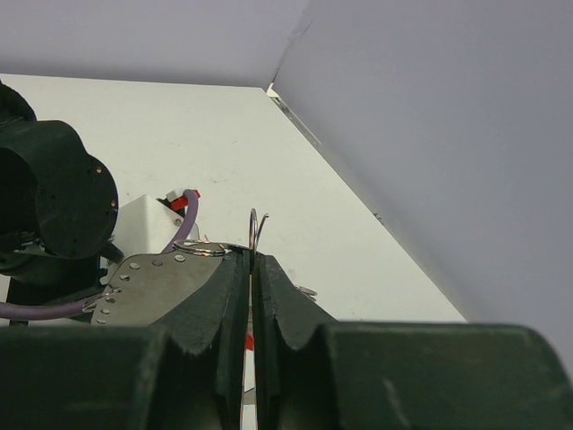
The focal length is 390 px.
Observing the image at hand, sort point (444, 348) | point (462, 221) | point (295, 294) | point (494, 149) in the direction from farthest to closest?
point (462, 221) > point (494, 149) > point (295, 294) > point (444, 348)

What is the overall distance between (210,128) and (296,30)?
337mm

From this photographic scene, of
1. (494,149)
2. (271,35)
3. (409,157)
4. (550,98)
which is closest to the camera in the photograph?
(550,98)

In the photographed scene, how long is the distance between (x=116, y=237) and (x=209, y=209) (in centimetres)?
28.2

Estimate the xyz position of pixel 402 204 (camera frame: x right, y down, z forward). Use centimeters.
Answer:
(21.7, -1.9, 75.0)

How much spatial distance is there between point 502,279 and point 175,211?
559mm

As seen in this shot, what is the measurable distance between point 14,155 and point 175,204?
13.0 cm

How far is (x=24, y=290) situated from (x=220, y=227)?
304 millimetres

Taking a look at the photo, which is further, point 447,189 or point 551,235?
point 447,189

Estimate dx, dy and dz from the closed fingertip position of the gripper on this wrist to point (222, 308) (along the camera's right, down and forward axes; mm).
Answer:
(-1, 4, -56)

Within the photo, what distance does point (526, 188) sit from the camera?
23.20 inches

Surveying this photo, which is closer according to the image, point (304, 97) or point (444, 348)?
point (444, 348)

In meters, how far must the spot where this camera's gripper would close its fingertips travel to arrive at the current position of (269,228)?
0.45

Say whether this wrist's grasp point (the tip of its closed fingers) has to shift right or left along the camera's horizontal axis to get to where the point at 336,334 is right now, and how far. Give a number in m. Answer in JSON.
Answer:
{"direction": "right", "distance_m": 0.019}

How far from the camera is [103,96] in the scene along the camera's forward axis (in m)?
0.65

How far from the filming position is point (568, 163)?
545 mm

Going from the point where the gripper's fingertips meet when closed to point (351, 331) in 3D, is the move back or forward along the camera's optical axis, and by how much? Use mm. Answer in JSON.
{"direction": "back", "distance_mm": 112}

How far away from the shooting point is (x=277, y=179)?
2.298 feet

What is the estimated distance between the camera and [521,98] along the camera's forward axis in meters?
0.57

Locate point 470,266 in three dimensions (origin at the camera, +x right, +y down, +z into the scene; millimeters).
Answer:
(307, 86, 673)

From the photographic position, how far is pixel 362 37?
0.75 metres

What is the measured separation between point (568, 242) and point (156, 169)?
1.957 feet

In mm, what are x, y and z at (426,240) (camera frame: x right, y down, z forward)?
(253, 46, 725)

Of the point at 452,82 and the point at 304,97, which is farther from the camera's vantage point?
the point at 304,97

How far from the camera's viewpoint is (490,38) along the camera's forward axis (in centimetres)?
58.8

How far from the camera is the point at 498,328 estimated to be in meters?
0.04

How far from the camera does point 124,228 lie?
0.28m
